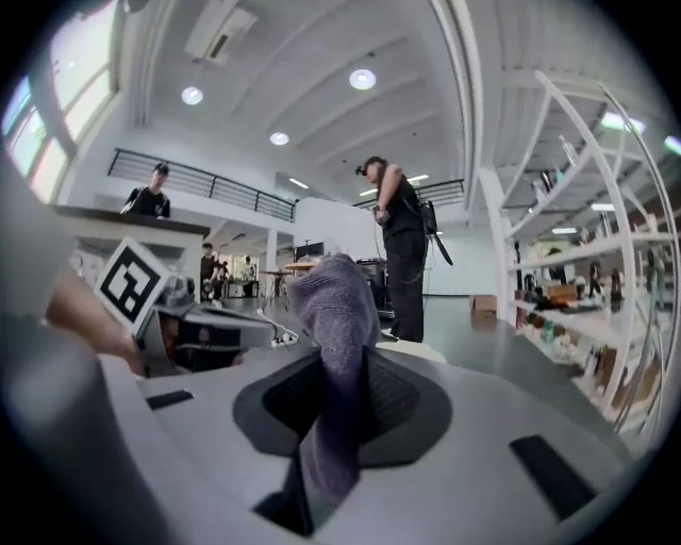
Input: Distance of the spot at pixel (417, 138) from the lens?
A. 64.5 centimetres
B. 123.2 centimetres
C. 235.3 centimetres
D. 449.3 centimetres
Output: D
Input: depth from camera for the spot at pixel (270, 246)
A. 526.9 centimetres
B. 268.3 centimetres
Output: A
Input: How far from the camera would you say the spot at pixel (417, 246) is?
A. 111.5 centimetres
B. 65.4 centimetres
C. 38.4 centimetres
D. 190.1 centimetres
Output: A
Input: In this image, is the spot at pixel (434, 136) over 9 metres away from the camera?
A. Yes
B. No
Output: B
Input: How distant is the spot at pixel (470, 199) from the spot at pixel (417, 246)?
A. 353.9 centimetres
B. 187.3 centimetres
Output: A
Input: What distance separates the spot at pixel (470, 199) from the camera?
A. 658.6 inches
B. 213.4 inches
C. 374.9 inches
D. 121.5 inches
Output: D
